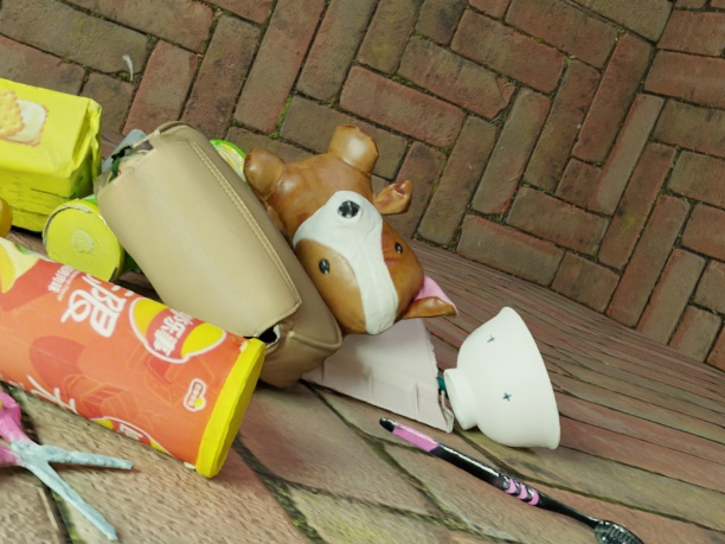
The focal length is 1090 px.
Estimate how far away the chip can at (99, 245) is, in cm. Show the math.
Opposite edges: (45, 250), (244, 163)
Actual size across the view ≈ 18.0 cm
Size in the image = √((244 - 45)² + (250 - 163)²) = 217 px
Distance = focal length × actual size / size in the image = 1090 × 18.0 / 217 = 90.4 cm
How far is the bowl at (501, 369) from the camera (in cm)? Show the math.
Opposite edges: (506, 306), (506, 446)
Actual size across the view ≈ 11.2 cm
Size in the image = 446 - 306 = 140 px
Distance = focal length × actual size / size in the image = 1090 × 11.2 / 140 = 87.2 cm
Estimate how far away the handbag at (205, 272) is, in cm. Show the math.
Opposite edges: (125, 139), (299, 379)
Actual size across the view ≈ 20.8 cm
Size in the image = √((299 - 125)² + (379 - 139)²) = 296 px
Distance = focal length × actual size / size in the image = 1090 × 20.8 / 296 = 76.6 cm
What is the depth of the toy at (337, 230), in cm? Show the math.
Opposite edges: (335, 129), (453, 315)
Actual size across the view ≈ 17.6 cm
Size in the image = √((453 - 335)² + (315 - 129)²) = 220 px
Distance = focal length × actual size / size in the image = 1090 × 17.6 / 220 = 87.2 cm
